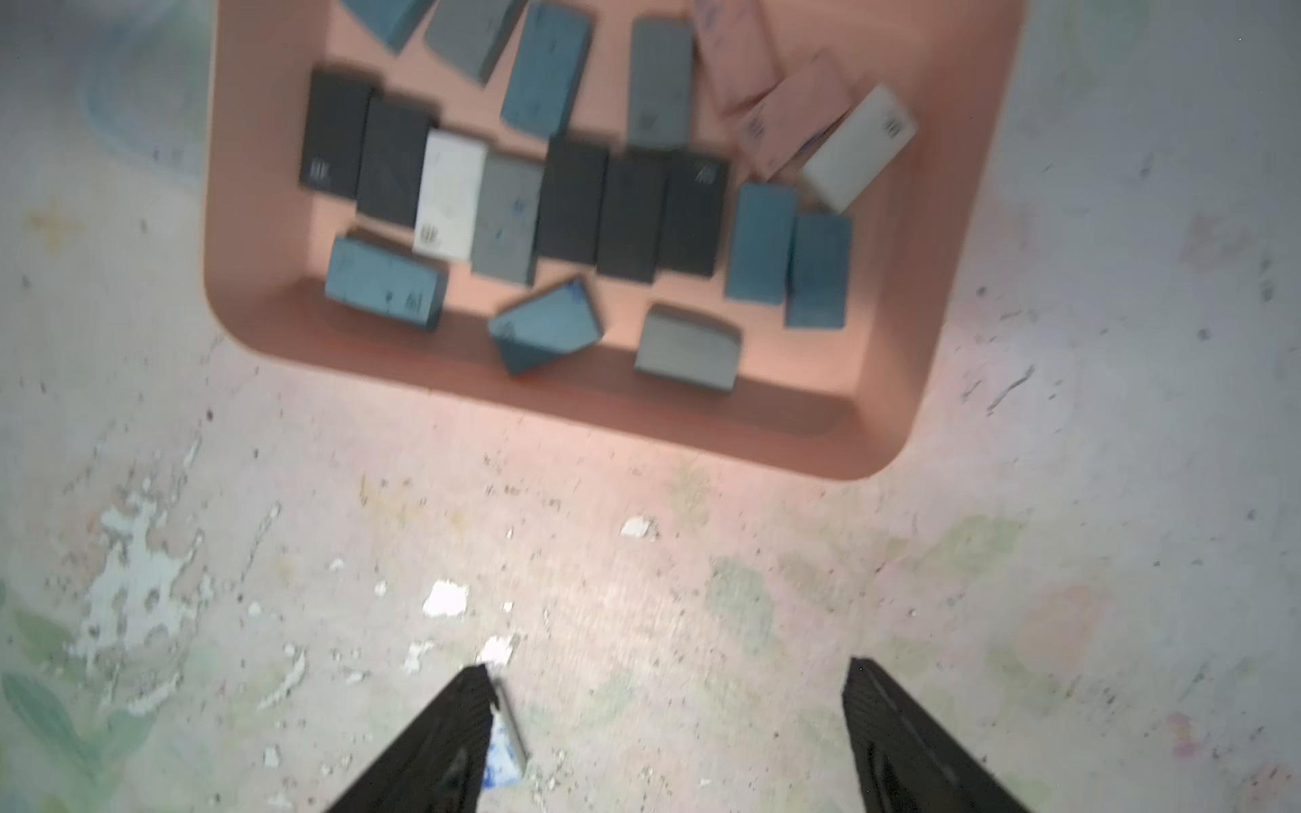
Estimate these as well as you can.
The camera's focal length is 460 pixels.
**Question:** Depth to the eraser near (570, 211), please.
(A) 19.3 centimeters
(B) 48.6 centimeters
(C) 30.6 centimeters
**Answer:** A

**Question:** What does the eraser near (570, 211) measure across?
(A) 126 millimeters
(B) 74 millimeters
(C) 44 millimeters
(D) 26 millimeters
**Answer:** D

